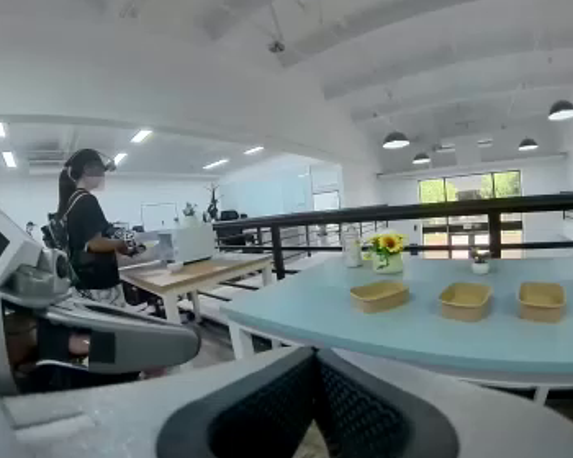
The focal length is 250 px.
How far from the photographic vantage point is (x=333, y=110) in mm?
5308

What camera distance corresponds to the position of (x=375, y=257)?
3.087 feet

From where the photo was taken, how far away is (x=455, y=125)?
5207 mm

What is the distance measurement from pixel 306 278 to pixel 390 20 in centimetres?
391.3

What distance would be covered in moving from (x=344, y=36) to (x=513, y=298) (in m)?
4.228

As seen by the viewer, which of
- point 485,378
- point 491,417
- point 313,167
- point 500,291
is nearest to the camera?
point 491,417

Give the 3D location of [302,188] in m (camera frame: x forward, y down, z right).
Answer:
(6.387, -1.051, 0.395)

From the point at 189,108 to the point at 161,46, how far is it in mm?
963

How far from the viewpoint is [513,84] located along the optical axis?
3261 mm

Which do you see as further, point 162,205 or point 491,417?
point 162,205

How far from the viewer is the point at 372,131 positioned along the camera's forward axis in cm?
616.6

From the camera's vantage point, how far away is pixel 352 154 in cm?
591.1

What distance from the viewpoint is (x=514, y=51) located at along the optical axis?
2.566m

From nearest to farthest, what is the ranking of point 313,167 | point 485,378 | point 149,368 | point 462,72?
point 149,368
point 485,378
point 462,72
point 313,167

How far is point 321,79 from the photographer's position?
4.596m

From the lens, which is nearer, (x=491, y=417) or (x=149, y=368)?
(x=491, y=417)

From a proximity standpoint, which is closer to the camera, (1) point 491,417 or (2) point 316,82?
(1) point 491,417

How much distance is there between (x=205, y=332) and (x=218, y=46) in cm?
394.8

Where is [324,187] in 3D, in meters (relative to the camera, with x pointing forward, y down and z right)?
(6.363, -1.103, 0.998)

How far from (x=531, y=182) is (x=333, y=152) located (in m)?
5.159

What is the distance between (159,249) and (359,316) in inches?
66.56

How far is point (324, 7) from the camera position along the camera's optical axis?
269.7 cm

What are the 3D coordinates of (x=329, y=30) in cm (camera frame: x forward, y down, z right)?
(311.6, -304.0, 58.0)
